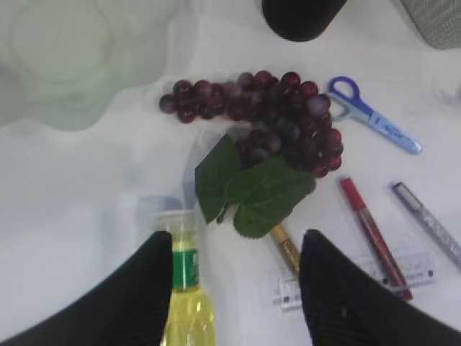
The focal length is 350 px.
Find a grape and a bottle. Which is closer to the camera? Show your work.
Grape: at (167, 104), depth ~ 32.2 cm
Bottle: at (189, 327), depth ~ 25.2 cm
Comparison: 25.2 < 32.2
Closer: bottle
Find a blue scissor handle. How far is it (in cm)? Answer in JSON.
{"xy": [356, 101], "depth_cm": 38.2}
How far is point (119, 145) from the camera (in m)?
0.327
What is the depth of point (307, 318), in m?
0.111
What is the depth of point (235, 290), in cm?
32.4
